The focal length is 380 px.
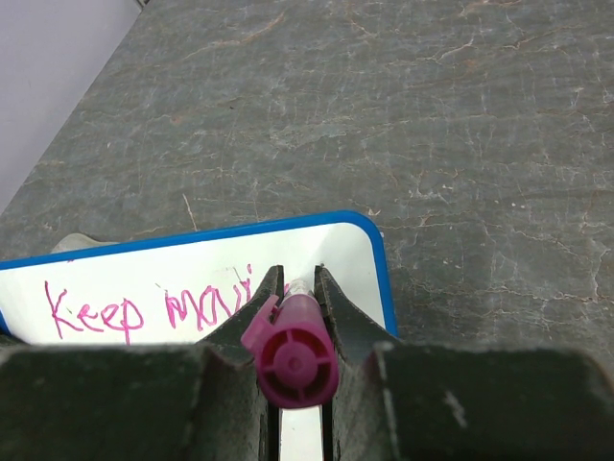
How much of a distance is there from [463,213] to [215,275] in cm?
22.6

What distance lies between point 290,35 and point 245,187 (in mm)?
245

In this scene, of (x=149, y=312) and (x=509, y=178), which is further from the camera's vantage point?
(x=509, y=178)

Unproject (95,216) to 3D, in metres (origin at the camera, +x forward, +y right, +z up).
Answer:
(0.515, -0.290, 0.020)

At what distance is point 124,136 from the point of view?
56.7 cm

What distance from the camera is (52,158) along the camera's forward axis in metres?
0.61

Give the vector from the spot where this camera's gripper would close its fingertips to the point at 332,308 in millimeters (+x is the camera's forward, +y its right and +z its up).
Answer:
(-48, 10, -3)

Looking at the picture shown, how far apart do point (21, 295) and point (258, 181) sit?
24.7cm

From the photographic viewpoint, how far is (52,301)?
0.27 metres

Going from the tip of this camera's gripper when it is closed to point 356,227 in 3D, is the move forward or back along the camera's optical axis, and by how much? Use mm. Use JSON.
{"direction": "forward", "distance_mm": 54}

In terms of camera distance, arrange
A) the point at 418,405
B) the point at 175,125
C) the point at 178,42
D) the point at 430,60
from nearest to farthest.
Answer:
the point at 418,405 < the point at 430,60 < the point at 175,125 < the point at 178,42

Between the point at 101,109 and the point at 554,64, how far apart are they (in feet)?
2.11

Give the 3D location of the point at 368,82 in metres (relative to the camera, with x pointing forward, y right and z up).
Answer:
(0.437, 0.074, 0.174)

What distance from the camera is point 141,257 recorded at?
0.24 metres

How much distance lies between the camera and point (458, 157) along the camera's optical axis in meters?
0.36

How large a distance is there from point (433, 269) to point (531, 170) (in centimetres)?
12.4

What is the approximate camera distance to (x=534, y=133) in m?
0.34

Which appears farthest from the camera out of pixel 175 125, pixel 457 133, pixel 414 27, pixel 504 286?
pixel 175 125

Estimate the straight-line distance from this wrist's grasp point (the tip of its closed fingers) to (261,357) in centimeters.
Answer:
7.8

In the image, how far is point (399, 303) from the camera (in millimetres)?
322

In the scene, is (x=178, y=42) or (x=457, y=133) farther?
(x=178, y=42)

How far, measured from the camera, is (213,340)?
0.270 feet

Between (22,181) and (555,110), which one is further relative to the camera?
(22,181)

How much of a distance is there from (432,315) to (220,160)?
0.31 m

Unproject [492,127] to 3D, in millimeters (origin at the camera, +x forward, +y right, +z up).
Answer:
(358, 180, 100)

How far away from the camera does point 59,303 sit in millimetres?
272

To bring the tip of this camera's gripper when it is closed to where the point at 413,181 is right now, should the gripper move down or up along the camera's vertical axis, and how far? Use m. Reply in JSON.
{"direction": "up", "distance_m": 0.067}
